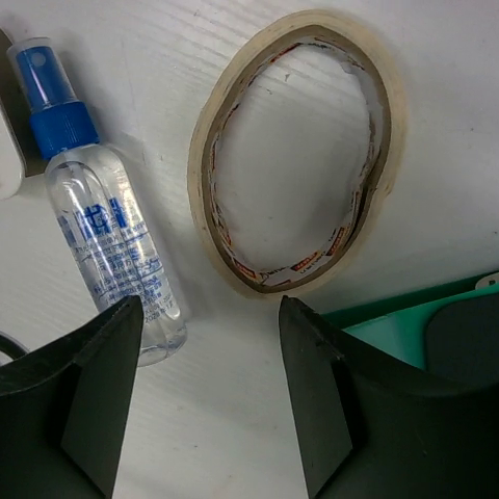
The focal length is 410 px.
Looking from the camera, where would a wedge on the blue cap near 62,127 stop it from drifting sideways into the tape roll, right or left? -> Right
If you walked around to the far side and faced the camera, would the blue cap near 62,127 be on your left or right relative to the tape roll? -> Right
